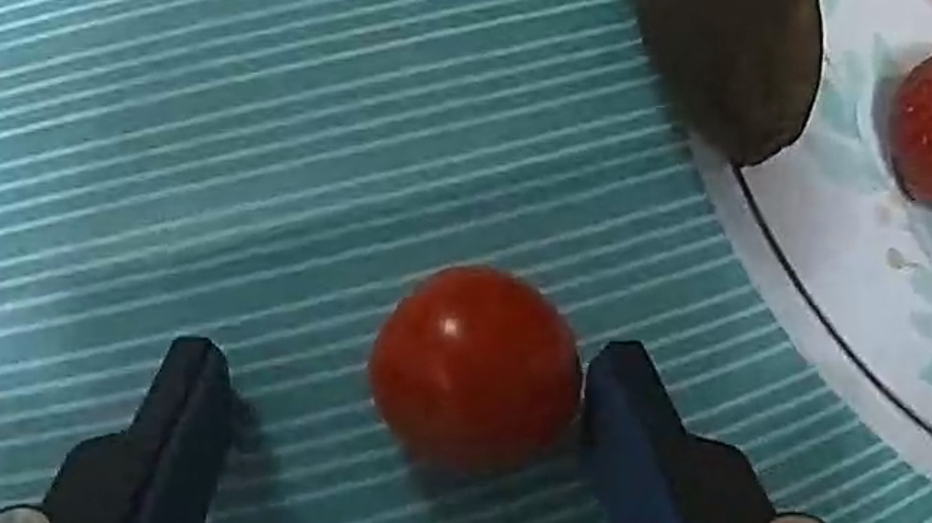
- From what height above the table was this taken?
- The camera is at 13 centimetres.
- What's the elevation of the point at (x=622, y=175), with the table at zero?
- It's 0 centimetres up.
